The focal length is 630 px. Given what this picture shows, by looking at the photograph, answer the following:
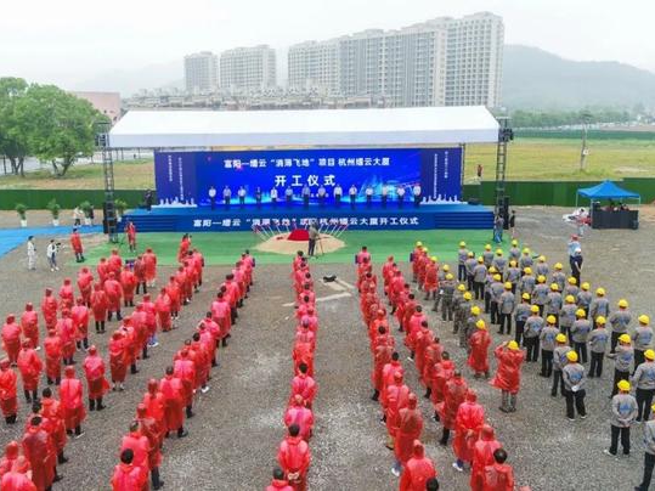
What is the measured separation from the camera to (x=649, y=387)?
9.36 m

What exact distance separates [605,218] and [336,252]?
1160 cm

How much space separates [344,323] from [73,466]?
6.94 metres

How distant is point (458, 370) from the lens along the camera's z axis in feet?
38.3

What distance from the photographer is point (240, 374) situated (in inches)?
452

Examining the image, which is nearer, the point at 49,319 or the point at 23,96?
the point at 49,319

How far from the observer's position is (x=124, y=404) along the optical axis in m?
10.4

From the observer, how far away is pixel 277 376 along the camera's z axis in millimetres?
11410

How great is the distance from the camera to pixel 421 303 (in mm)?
15730

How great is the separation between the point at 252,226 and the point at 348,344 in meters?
13.4

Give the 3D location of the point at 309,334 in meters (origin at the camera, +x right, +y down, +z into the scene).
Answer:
(-0.30, 1.49, 10.59)

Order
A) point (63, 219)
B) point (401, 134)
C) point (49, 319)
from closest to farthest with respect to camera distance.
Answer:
point (49, 319) < point (401, 134) < point (63, 219)

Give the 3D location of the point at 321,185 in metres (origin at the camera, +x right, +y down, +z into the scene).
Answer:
(-0.26, -2.57, 27.09)

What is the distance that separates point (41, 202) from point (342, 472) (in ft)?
95.7

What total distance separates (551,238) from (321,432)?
16858 mm

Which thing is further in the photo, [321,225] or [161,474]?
[321,225]

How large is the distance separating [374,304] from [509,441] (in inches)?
165

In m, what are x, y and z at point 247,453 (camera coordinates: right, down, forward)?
(-1.11, 2.89, 8.77)

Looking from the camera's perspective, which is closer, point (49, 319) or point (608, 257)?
point (49, 319)

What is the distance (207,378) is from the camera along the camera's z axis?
10932 mm

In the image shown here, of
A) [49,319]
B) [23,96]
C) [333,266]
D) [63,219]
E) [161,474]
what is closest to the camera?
[161,474]

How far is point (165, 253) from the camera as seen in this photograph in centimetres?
2201

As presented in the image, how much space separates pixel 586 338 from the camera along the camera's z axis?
11.3 meters
